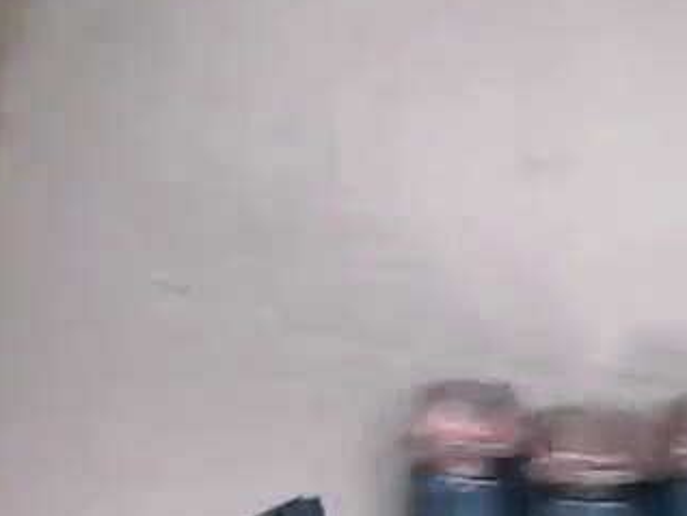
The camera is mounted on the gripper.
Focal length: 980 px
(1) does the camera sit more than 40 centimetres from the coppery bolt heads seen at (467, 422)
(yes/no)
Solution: no
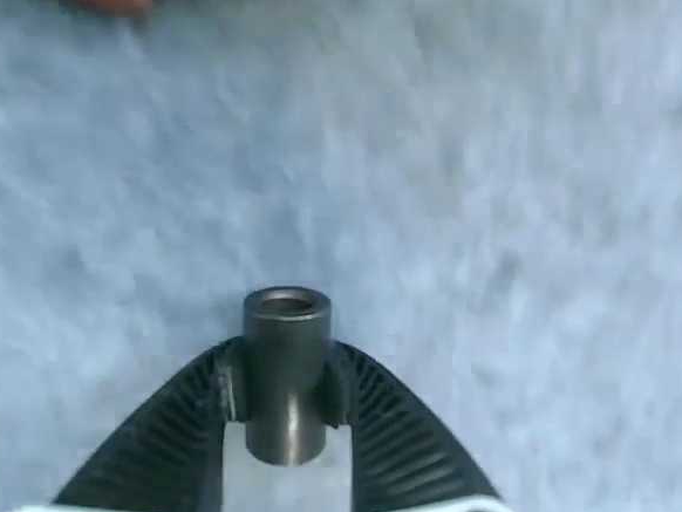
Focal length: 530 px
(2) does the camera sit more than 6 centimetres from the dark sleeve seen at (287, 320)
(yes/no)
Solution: yes
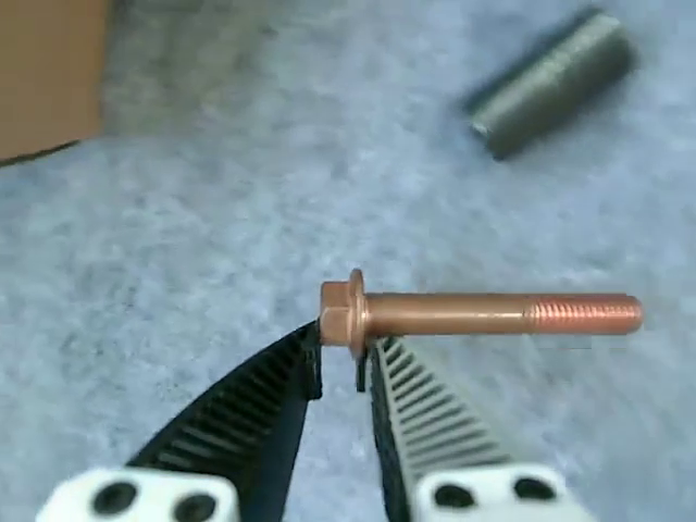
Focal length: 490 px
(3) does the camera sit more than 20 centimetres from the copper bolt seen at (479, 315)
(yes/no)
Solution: no
